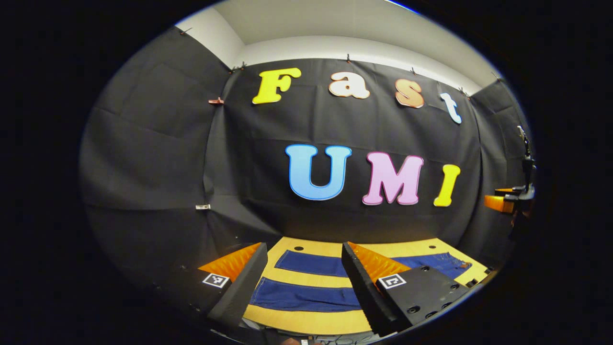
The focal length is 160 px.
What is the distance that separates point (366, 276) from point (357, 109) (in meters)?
0.800

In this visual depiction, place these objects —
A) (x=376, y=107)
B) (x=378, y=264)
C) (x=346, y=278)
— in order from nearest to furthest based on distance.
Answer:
(x=378, y=264)
(x=346, y=278)
(x=376, y=107)

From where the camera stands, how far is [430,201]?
0.688m

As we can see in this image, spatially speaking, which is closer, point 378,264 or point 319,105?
point 378,264

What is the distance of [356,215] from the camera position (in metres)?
0.773

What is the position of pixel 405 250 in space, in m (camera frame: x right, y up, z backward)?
(0.580, -0.497, -0.647)

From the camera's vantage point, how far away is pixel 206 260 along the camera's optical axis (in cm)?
59.1

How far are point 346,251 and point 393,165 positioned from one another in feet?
2.364

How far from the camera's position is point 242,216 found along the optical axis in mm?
790

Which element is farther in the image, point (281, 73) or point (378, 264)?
point (281, 73)

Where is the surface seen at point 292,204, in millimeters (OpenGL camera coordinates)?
(-70, -177, -808)

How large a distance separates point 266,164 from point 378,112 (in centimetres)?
67.4

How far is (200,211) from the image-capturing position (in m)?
0.648

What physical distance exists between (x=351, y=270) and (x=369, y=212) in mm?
741

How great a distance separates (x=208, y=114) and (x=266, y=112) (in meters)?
0.360

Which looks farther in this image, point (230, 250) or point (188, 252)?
point (230, 250)

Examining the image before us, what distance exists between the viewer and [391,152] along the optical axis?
0.689 m

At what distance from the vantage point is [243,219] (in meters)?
0.782

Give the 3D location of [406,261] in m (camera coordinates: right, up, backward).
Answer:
(0.508, -0.493, -0.532)

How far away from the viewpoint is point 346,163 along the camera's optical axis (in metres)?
0.732

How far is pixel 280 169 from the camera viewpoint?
780 millimetres

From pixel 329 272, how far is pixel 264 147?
0.756 metres

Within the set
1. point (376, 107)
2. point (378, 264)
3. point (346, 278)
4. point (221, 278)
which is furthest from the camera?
point (376, 107)
